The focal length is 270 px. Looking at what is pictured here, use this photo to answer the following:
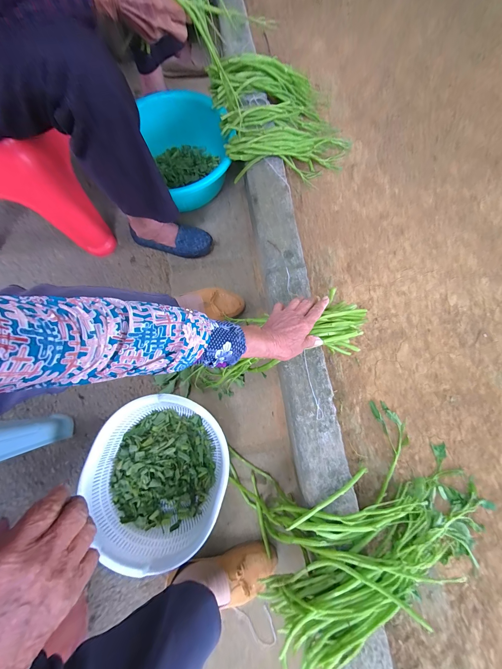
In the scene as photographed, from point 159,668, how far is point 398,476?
0.485 metres

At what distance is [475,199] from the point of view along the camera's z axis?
0.721m

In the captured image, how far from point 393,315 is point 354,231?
0.799 feet

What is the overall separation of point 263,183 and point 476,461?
77.6 cm

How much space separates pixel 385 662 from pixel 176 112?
1.273m

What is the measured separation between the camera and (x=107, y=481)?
591 millimetres

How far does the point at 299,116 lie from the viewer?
0.708 meters

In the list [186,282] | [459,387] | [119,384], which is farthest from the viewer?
[186,282]

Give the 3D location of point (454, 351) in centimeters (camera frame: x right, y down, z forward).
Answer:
(46.6, 3.9, 60.8)

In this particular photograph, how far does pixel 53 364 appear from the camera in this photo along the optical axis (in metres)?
0.211

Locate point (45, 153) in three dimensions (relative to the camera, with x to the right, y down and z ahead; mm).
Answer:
(-426, -376, 551)

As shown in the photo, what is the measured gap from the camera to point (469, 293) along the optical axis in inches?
25.45

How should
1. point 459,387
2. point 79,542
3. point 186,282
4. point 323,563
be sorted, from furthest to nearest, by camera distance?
point 186,282 → point 459,387 → point 323,563 → point 79,542

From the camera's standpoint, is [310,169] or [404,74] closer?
[310,169]

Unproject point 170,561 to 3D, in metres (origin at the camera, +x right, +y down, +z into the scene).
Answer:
(-0.152, 0.426, 0.499)

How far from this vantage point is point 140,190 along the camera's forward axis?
50.1 centimetres

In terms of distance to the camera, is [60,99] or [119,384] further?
[119,384]

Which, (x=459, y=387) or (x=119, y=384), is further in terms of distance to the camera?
(x=119, y=384)

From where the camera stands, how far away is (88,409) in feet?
2.176

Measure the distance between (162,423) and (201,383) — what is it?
131 mm

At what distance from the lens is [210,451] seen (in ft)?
2.063

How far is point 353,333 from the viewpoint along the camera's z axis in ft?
1.588

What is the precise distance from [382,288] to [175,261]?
55.9 cm
